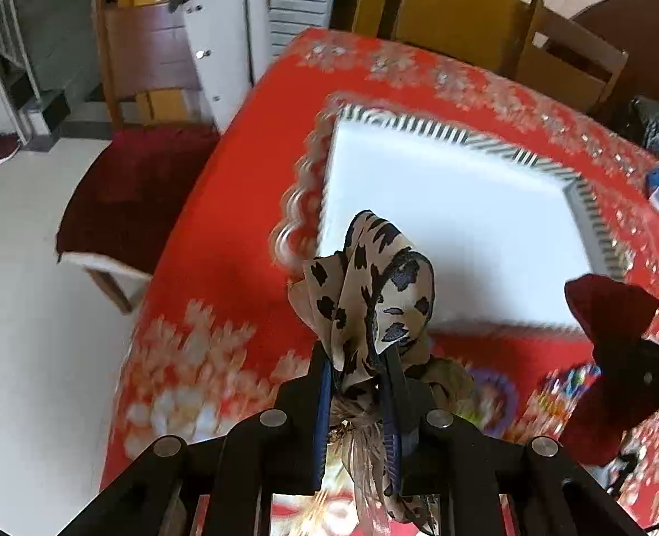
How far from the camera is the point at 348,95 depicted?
1.355ft

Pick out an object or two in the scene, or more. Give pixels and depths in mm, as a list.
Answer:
- leopard-print fabric bow (369, 292): 103 mm
- red tablecloth (223, 263): 270 mm
- dark red cushion (133, 185): 685 mm

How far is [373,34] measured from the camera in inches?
36.02

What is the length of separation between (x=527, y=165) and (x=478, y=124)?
0.106 m

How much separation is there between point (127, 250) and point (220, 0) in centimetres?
58.4

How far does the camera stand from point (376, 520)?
0.109 metres

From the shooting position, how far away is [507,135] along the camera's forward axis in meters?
0.428

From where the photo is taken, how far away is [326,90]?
414mm

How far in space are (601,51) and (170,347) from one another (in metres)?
1.239

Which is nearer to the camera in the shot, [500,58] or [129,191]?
[129,191]

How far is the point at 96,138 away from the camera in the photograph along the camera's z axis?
1363 millimetres

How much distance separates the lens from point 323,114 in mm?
384

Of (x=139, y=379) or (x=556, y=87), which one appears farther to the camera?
(x=556, y=87)

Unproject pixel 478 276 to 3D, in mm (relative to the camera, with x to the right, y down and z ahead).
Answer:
(133, 8, 291)

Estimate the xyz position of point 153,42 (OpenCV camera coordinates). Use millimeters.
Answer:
(-440, -548, 633)

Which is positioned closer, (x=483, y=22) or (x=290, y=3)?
(x=483, y=22)

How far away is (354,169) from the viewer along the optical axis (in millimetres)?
336

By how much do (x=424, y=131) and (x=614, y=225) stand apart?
32.4 cm
